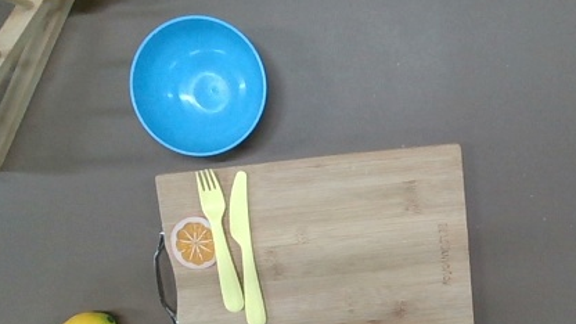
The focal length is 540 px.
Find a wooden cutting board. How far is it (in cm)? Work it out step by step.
Pixel: (362, 234)
Opposite edges: (175, 277), (467, 249)
Apparent size = sqrt((467 - 175)^2 + (277 - 249)^2) = 293 px
Physical size: about 32.2 cm
Depth = focal length * physical size / apparent size = 540 * 32.2 / 293 = 59.3 cm
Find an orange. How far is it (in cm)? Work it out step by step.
Pixel: (193, 245)
Opposite edges: (192, 218), (192, 267)
Apparent size = 267 - 218 = 49 px
Physical size: about 5.5 cm
Depth = focal length * physical size / apparent size = 540 * 5.5 / 49 = 60.6 cm
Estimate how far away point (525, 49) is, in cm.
56.8
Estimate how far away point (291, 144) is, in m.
0.585
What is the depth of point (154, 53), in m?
0.531
